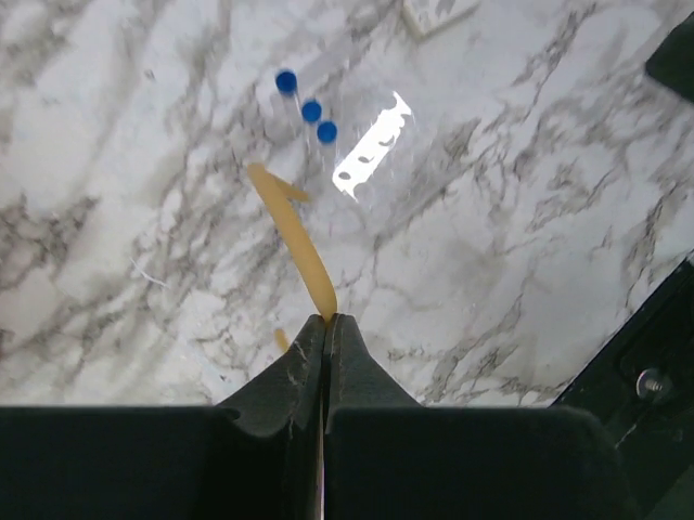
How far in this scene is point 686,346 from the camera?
0.381 m

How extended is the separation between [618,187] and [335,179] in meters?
0.237

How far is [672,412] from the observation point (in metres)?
0.382

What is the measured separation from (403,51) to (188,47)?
17.2 cm

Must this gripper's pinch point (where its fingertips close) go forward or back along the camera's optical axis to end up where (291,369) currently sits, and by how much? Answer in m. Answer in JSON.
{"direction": "back", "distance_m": 0.053}

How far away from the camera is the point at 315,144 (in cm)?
37.6

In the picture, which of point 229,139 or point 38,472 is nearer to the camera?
point 38,472

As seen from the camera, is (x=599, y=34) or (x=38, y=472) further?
(x=599, y=34)

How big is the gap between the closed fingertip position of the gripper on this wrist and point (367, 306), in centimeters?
22.8

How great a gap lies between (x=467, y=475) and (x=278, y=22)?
0.406 metres

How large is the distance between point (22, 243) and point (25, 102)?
109 millimetres

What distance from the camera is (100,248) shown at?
36.6cm

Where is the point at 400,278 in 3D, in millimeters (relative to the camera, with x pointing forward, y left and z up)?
(378, -43, -15)

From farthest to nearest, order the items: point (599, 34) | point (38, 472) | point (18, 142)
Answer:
point (599, 34) → point (18, 142) → point (38, 472)

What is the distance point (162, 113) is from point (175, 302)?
0.489ft

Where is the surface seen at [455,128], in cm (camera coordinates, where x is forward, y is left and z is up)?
(38.2, -8.9, 10.7)

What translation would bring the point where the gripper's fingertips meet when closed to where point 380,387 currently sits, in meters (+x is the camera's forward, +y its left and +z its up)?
(-0.062, -0.011, -0.003)

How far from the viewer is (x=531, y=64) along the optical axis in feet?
1.265

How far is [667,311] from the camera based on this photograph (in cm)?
38.2

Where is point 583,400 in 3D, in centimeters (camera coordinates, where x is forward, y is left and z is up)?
(38.4, -19.8, -11.7)

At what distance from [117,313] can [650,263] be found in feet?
1.432

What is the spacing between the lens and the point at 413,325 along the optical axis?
378 millimetres

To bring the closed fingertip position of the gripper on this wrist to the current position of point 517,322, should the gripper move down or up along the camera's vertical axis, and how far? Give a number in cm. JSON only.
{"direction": "down", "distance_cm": 3.1}

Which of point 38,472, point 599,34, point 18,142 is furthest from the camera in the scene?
point 599,34

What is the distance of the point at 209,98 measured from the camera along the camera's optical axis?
1.222ft

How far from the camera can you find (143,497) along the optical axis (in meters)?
0.030
